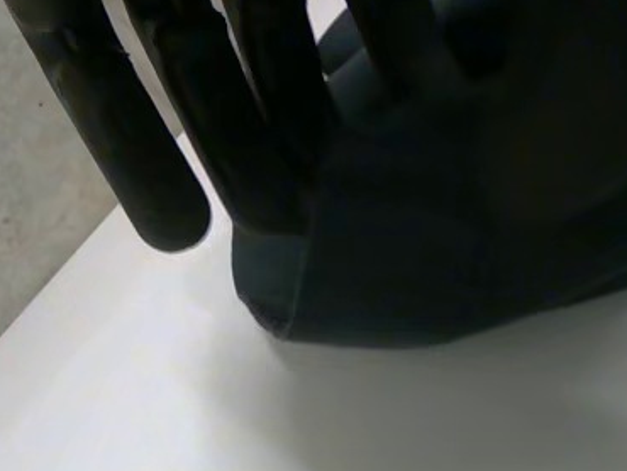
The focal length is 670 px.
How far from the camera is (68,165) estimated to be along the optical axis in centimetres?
50.3

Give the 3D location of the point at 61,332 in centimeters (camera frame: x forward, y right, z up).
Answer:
(38.5, -14.3, -5.6)

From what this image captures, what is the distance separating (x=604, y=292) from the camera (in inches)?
5.85

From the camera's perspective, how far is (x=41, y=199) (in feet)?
1.62

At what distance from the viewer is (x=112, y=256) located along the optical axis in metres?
0.43

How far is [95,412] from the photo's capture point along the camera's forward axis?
0.28 meters

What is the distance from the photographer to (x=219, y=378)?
0.768ft

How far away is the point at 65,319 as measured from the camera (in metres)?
0.40

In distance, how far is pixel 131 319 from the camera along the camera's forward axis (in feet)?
1.08

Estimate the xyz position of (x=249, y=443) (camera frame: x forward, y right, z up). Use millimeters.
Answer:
(195, -18, -61)

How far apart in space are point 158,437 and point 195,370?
2.9 centimetres

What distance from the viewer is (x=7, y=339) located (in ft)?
1.50

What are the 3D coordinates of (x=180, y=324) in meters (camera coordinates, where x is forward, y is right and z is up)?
(0.289, -0.057, -0.038)

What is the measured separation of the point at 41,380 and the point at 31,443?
5.4cm
